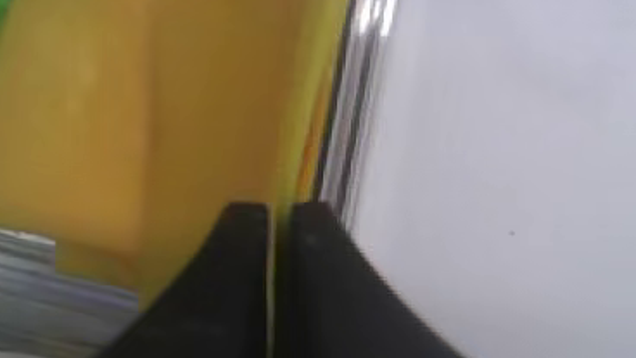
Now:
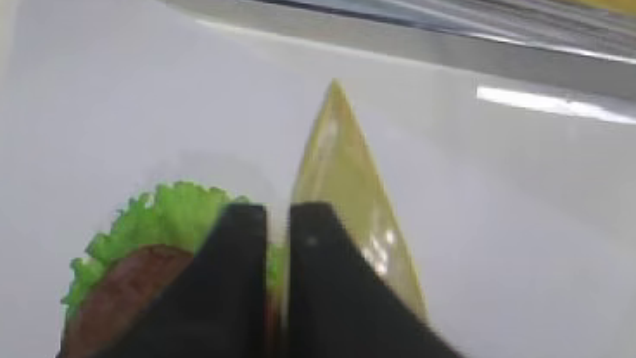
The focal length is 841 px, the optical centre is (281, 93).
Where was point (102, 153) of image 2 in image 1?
out of view
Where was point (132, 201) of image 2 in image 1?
out of view
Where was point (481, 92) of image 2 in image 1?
out of view
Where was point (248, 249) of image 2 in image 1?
on the gripper
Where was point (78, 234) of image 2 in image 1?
out of view
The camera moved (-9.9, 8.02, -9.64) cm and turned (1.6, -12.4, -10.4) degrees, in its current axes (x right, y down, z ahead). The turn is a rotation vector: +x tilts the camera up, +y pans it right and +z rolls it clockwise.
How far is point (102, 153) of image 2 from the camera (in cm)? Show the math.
Same point in image 1: out of view, so can't triangulate
Depth ≈ 39.2 cm
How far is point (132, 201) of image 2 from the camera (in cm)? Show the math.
Same point in image 1: out of view, so can't triangulate
Depth ≈ 35.7 cm
